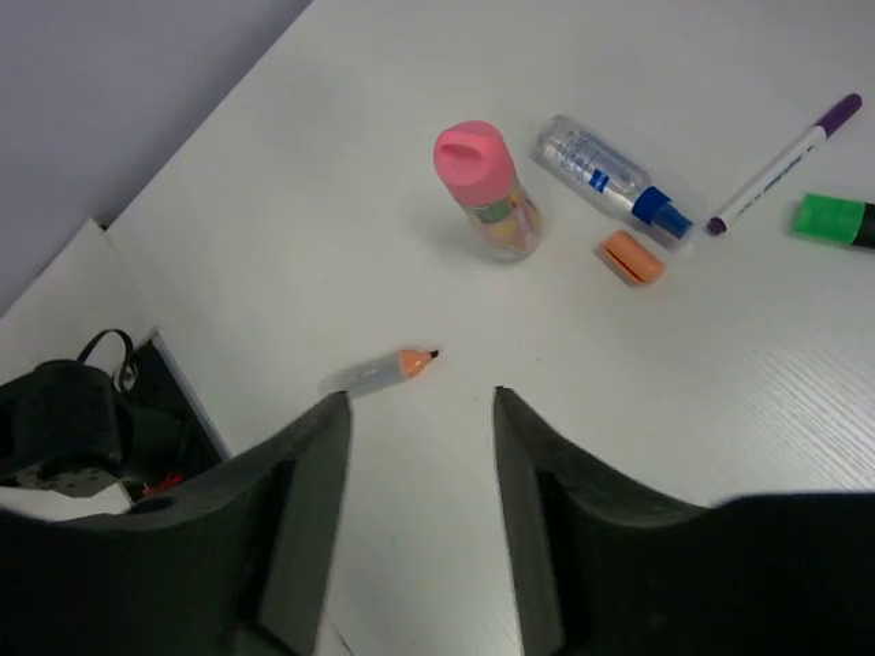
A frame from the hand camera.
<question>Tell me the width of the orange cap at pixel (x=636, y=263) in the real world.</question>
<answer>0.021 meters.</answer>
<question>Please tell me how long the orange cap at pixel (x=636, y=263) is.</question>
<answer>0.041 meters.</answer>
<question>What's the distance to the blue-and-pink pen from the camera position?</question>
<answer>0.342 meters.</answer>
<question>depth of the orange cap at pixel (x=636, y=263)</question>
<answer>0.356 meters.</answer>
